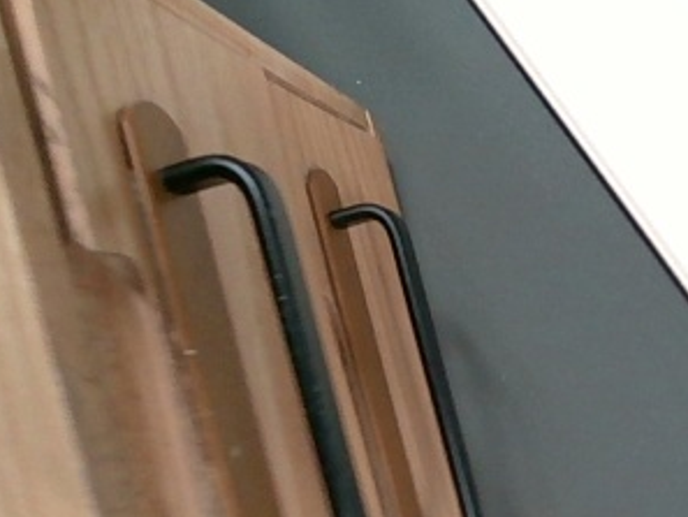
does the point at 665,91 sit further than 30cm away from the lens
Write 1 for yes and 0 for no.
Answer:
1
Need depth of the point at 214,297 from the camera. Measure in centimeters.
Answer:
28.5cm
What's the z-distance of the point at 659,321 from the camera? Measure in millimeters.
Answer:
492mm
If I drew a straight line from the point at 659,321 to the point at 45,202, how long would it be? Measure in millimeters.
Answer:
361mm
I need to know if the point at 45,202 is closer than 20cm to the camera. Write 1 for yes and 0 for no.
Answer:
0
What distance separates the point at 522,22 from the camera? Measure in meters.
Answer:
0.526m
